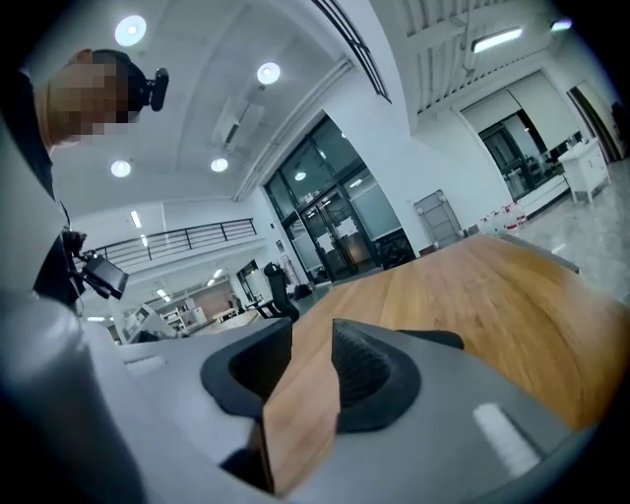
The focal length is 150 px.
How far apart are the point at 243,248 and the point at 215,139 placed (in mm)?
3232

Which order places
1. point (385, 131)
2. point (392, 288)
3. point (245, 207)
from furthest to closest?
point (245, 207) → point (385, 131) → point (392, 288)

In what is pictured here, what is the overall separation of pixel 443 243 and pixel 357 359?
3169 millimetres

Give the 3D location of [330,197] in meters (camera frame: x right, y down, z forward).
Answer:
(0.473, -1.314, 3.771)

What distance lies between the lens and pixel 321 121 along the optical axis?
3.260m

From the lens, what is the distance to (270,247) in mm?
4908

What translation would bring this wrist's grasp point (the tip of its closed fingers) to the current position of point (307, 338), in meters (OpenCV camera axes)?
(-0.010, 0.291, 0.409)

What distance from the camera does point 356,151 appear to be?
2802 millimetres

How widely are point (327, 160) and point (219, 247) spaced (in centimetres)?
387.4

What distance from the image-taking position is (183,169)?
9.454 ft

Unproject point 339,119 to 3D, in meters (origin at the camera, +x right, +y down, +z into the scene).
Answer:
(0.613, -2.908, 2.748)

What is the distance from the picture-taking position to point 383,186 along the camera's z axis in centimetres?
271.3

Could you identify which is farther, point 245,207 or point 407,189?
point 245,207

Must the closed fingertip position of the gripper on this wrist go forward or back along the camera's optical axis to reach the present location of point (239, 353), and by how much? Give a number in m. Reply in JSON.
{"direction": "back", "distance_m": 0.054}

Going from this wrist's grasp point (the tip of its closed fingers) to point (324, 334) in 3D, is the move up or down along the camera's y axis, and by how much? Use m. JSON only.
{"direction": "down", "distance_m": 0.259}

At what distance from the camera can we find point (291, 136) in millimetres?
3417

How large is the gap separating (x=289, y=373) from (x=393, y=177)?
3233 mm

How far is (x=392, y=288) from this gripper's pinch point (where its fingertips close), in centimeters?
57.7

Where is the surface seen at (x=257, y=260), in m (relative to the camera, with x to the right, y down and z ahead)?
(-2.028, 0.474, 5.336)

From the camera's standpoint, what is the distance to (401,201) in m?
2.575

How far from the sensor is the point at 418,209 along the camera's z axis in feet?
7.756

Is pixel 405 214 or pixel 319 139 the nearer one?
pixel 405 214

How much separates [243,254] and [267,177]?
2.640 m

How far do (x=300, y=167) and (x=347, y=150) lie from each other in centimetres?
147.9

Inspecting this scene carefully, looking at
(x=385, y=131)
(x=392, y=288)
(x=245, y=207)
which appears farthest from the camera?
(x=245, y=207)

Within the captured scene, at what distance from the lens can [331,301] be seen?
31.48 inches

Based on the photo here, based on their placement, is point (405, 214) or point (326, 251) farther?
point (326, 251)
